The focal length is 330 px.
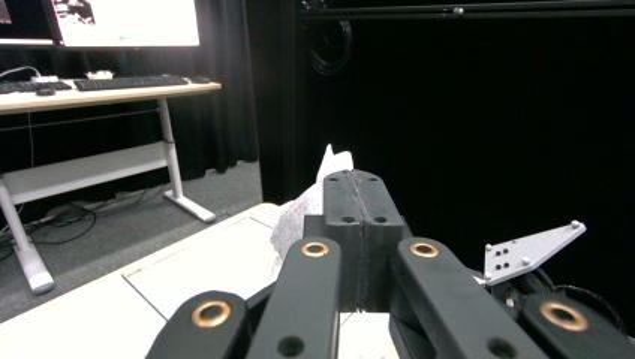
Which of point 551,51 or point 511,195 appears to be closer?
point 551,51

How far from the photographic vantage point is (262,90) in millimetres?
1387

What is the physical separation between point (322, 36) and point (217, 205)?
1.126 metres

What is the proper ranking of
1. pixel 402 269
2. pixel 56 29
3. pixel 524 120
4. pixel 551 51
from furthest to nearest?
pixel 56 29 → pixel 524 120 → pixel 551 51 → pixel 402 269

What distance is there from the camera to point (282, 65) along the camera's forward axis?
4.586ft

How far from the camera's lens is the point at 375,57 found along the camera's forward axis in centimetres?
126.4

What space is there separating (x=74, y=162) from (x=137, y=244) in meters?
0.487

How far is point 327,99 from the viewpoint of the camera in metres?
1.480

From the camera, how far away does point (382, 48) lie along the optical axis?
1.231m

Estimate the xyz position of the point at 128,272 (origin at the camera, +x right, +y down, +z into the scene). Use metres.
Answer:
(-0.270, 0.133, 0.460)

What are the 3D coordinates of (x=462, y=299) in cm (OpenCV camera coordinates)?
(2.5, 2.1, 5.7)

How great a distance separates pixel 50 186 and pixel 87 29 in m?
0.724

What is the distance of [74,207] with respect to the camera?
180.2cm

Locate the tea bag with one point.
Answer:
(312, 202)

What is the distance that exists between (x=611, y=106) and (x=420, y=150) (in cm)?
54.8

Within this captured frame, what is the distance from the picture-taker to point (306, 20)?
4.406ft

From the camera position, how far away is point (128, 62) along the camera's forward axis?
166.9 cm

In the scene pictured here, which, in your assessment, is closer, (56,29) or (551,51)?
(551,51)
